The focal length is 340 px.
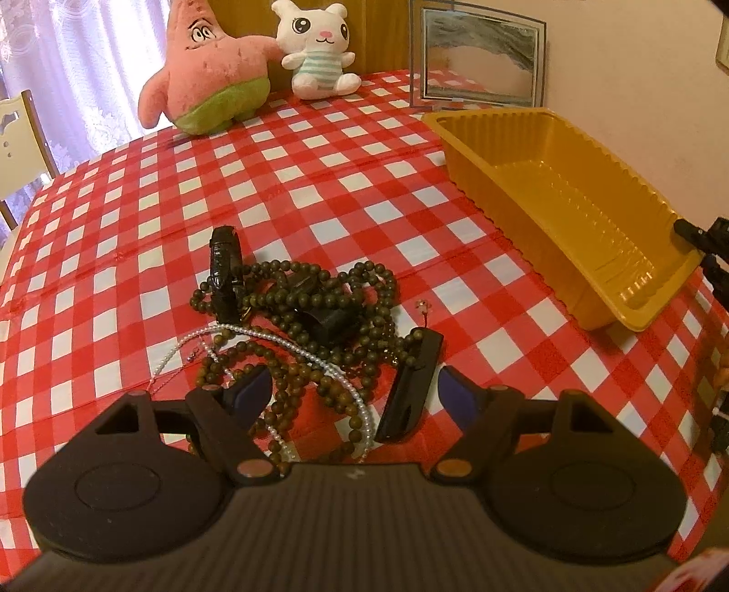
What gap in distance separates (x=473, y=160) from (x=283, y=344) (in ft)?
0.711

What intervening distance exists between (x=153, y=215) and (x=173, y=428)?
319 mm

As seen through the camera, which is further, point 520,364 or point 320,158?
point 320,158

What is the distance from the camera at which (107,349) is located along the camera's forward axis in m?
0.222

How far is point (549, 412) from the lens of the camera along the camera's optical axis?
0.081 m

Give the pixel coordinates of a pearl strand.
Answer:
[273,337]

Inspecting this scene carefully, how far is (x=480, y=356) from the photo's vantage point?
221mm

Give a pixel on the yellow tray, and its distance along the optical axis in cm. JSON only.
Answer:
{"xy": [569, 191], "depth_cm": 34.3}

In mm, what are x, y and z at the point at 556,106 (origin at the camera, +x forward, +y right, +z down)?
(437, 333, -303)

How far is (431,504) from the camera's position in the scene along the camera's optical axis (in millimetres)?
50

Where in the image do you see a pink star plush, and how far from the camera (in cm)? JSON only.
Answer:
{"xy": [205, 73], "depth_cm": 35.0}

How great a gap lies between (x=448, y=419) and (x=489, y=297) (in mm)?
104

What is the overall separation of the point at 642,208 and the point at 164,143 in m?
0.648

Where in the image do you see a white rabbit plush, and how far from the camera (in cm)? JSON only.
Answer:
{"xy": [318, 49], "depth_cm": 41.9}

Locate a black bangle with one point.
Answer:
(226, 264)

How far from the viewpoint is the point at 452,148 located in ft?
0.978

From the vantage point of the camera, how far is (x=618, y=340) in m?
0.220

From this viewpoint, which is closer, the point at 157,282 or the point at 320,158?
the point at 157,282

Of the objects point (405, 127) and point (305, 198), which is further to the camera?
point (405, 127)

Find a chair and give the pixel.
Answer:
(17, 136)

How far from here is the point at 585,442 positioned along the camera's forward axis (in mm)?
59

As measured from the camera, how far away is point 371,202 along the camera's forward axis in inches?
12.70

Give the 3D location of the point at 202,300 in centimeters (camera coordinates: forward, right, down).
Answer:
(25.3, -12.3, 0.9)
